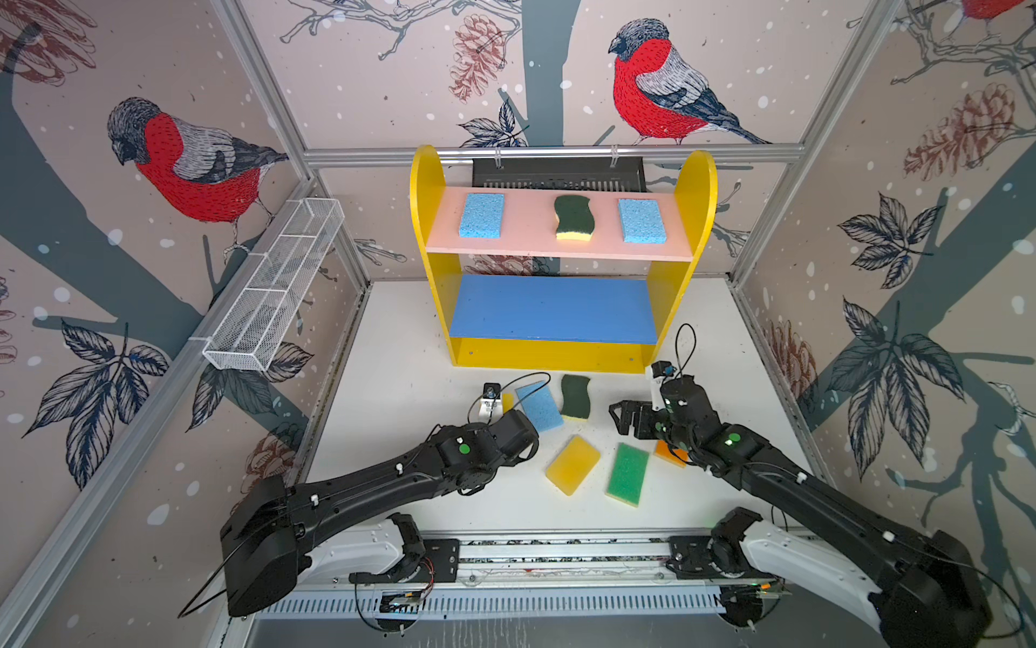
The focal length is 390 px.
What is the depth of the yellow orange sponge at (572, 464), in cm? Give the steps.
True size ≈ 8.5 cm
Edges: (555, 453), (588, 476)
Size in the image = √((588 - 555)² + (476 - 453)²) = 40 px
Depth = focal length × true size / size in the image = 390 × 8.5 / 40 = 82.9 cm
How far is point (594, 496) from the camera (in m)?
0.827
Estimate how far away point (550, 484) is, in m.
0.840
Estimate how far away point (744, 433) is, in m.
0.586
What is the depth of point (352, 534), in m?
0.560
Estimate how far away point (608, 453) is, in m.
0.882
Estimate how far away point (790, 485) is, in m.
0.513
